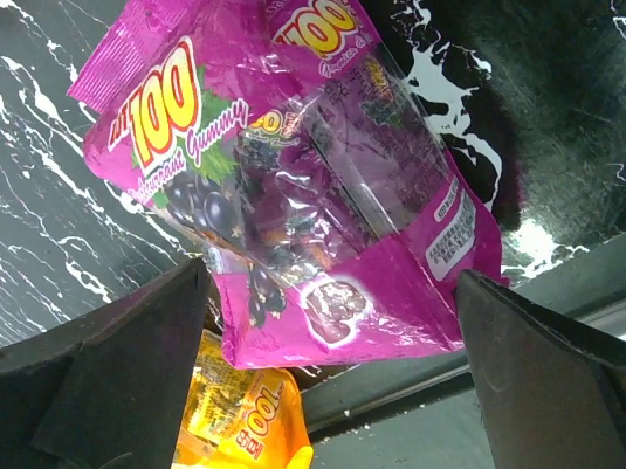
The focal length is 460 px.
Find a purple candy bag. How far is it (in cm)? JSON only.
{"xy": [261, 122], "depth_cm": 13.0}
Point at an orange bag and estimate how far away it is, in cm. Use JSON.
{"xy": [242, 441], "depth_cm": 28.8}
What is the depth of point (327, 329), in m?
0.157
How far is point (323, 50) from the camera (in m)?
0.136
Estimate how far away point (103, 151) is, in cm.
18.7
